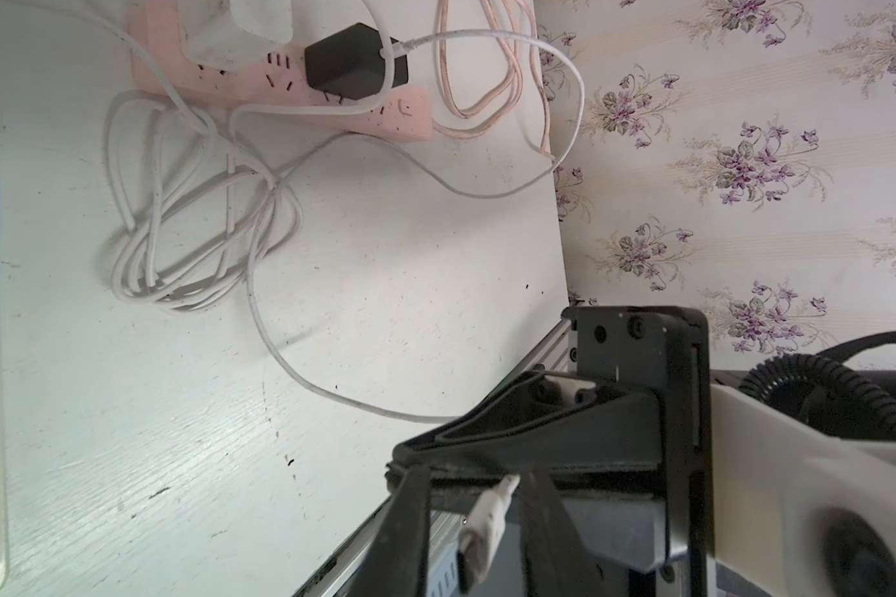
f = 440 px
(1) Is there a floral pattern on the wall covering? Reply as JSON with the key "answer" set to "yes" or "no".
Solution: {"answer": "yes"}
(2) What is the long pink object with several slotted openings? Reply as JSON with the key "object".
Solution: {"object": "power strip"}
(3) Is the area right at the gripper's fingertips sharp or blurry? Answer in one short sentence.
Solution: The area at the gripper's fingertips looks blurry.
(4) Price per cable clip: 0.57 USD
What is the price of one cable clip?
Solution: 0.57 USD
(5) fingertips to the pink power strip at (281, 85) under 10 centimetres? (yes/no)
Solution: no
